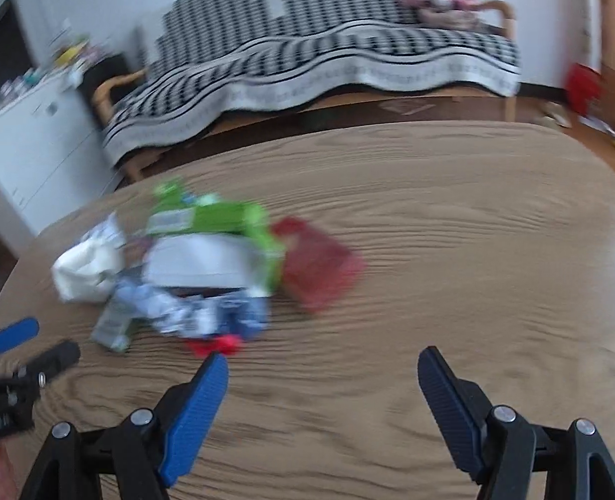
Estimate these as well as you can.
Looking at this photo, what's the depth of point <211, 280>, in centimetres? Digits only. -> 22.1
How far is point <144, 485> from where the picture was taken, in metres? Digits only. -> 0.043
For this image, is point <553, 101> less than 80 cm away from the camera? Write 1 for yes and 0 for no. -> 0
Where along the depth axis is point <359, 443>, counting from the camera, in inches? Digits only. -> 6.0
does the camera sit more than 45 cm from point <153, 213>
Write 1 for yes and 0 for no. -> 0
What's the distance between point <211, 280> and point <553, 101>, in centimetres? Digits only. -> 236.4
